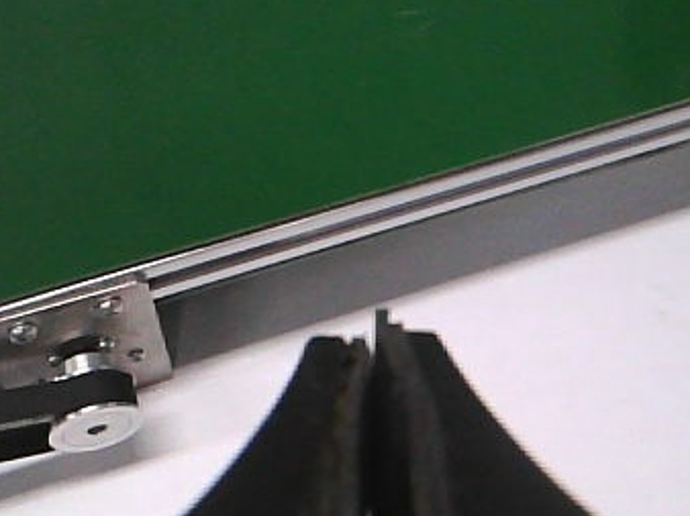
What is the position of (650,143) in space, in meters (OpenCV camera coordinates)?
(0.101, -0.038, 0.328)

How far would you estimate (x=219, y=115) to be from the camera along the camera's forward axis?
0.317 meters

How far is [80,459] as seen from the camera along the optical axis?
33.5 cm

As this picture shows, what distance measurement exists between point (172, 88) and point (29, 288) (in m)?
0.080

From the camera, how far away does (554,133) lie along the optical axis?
1.023 feet

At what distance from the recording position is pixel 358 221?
30.8 cm

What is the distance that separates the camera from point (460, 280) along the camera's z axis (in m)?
0.366

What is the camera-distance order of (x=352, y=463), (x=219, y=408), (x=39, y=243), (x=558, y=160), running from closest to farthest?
1. (x=352, y=463)
2. (x=39, y=243)
3. (x=558, y=160)
4. (x=219, y=408)

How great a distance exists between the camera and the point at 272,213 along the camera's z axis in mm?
298

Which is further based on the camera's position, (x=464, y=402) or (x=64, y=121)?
(x=64, y=121)

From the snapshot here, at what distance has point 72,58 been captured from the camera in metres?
0.330

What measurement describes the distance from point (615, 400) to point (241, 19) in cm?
18.2

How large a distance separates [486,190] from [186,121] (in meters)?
0.098

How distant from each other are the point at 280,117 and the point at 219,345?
0.087m

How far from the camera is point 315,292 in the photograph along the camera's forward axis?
0.364 metres

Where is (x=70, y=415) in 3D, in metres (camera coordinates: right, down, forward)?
(-0.078, 0.044, 0.294)

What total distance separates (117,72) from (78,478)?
0.131 meters

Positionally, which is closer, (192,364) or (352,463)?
(352,463)

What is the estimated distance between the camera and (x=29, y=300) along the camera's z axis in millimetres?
286

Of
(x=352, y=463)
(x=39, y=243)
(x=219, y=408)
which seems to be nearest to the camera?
(x=352, y=463)

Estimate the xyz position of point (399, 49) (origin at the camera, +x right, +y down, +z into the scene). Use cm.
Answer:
(1.8, -7.0, 33.0)

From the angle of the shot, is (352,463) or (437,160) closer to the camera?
(352,463)

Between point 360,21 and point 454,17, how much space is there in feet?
0.106
